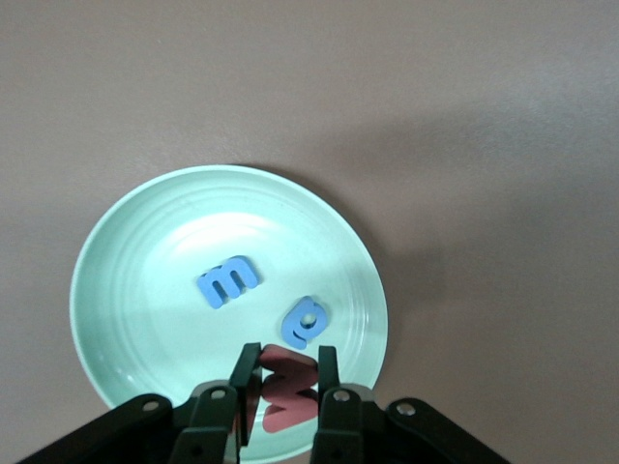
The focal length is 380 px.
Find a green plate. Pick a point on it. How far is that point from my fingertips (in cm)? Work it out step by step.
Where the fingertips would meet: at (289, 377), depth ≈ 16.4 cm
Green plate: at (149, 335), depth ≈ 26.0 cm
Forward = object depth - fingertip depth = 26.0 - 16.4 = 9.6 cm
Right of the fingertips ≈ -10.4 cm
Down from the fingertips ≈ 0.7 cm
Distance = √(forward² + right² + down²) = √(9.6² + (-10.4)² + 0.7²) = 14.2 cm
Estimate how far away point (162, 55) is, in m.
0.231
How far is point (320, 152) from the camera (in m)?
0.237
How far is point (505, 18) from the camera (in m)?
0.218
